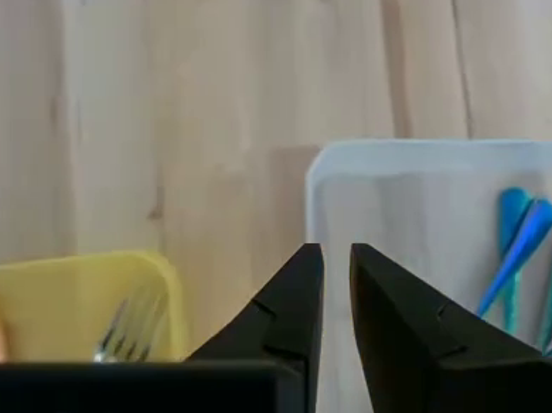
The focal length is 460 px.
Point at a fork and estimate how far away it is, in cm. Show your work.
Pixel: (126, 342)
Endpoints: (111, 319), (154, 341)
Size in pixels = √((154 − 111)² + (341 − 319)²) = 48 px
Physical size ≈ 2.5 cm
Depth = focal length × physical size / size in pixels = 460 × 2.5 / 48 = 24.0 cm
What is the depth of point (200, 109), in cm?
25.1
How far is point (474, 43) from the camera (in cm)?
27.1
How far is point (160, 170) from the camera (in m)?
0.247
